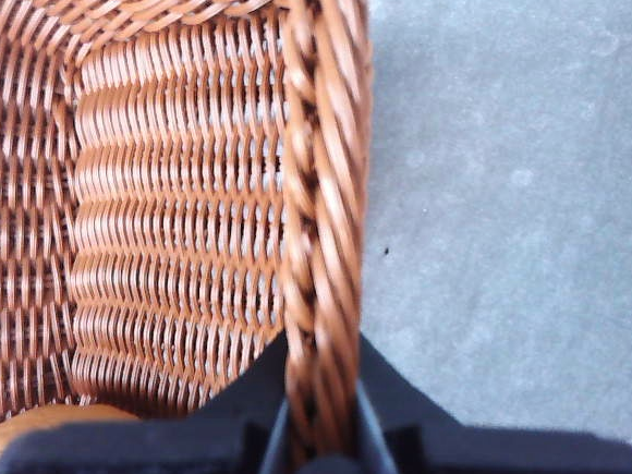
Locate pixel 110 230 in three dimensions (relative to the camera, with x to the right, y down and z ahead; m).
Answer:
(-0.094, -0.003, 0.227)

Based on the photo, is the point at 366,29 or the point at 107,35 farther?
the point at 107,35

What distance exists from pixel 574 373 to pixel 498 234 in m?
0.078

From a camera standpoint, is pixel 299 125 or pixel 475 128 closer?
pixel 299 125

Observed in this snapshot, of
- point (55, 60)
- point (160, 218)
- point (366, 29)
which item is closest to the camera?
point (366, 29)

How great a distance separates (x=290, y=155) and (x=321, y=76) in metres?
0.015

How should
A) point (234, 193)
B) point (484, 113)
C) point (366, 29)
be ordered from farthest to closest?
point (484, 113) > point (234, 193) > point (366, 29)

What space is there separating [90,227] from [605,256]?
0.819ft

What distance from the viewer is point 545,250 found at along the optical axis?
255 millimetres

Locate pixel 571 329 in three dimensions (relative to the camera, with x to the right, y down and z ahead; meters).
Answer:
(0.126, 0.046, 0.241)

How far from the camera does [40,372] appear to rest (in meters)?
0.234

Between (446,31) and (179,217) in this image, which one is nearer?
(179,217)

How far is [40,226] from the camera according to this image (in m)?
0.240

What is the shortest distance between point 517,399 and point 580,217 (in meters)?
0.098

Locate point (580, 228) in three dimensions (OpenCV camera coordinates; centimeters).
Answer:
(13.5, -0.4, 24.9)

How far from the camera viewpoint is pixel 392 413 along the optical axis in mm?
82

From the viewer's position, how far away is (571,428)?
9.17 inches

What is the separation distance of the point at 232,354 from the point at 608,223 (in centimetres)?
19.3

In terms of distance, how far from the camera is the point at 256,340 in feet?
0.595

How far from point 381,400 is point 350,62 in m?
0.060

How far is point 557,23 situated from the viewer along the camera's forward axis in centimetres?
27.6

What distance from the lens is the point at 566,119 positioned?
263 mm

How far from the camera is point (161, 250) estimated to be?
210 mm
